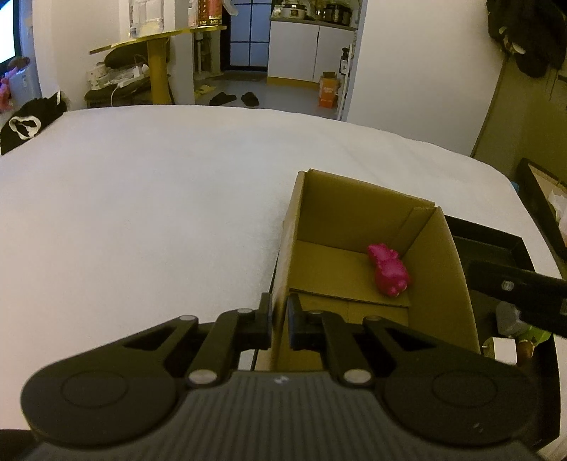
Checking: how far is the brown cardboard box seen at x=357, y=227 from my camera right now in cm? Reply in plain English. The brown cardboard box seen at x=357, y=227 is at a depth of 27.9cm.
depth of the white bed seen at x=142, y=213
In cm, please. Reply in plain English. The white bed seen at x=142, y=213 appears at a camera distance of 34.3cm.
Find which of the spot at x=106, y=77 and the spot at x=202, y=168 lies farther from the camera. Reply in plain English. From the camera's viewpoint, the farther of the spot at x=106, y=77 and the spot at x=202, y=168 is the spot at x=106, y=77.
